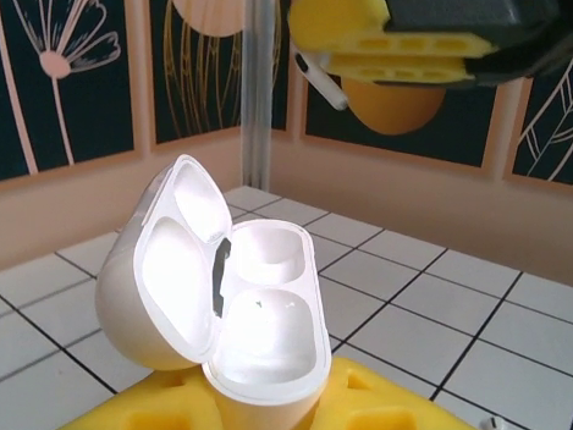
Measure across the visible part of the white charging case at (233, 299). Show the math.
True size ~ 4.0 cm
Opposite edges: (120, 234), (330, 356)
Size in pixels = sqrt((330 - 120)**2 + (356 - 234)**2) = 243 px
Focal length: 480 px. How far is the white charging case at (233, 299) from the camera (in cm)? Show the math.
Distance = focal length * true size / size in pixels = 480 * 4.0 / 243 = 7.9 cm
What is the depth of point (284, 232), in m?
0.114
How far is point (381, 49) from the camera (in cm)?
15.9
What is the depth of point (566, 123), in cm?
62.3
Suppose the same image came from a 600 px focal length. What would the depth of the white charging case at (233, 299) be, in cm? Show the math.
Distance = focal length * true size / size in pixels = 600 * 4.0 / 243 = 9.9 cm
